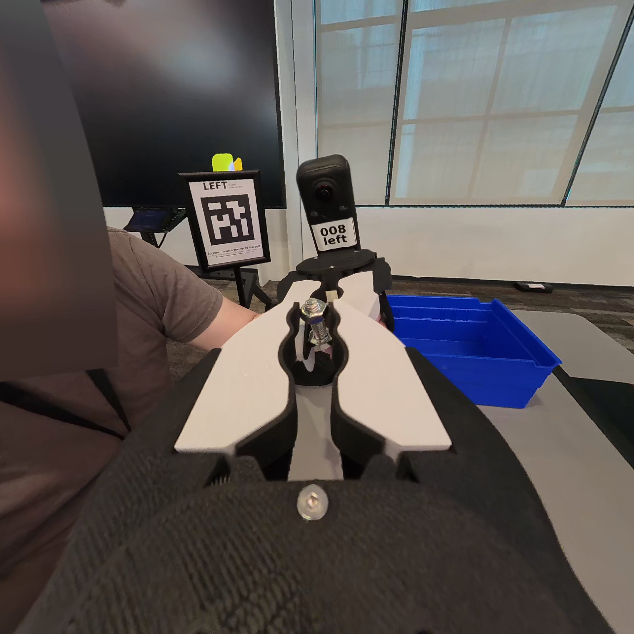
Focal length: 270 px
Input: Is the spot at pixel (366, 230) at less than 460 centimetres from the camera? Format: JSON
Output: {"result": true}
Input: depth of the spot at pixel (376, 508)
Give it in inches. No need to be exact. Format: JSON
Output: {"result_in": 2}
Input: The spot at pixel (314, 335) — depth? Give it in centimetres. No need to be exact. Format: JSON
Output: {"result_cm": 15}
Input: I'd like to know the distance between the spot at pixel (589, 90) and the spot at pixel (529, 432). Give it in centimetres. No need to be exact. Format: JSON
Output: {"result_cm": 315}
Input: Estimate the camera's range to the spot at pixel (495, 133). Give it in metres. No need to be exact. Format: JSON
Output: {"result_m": 2.31}
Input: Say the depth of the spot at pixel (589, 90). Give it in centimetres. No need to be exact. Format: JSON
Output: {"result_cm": 208}
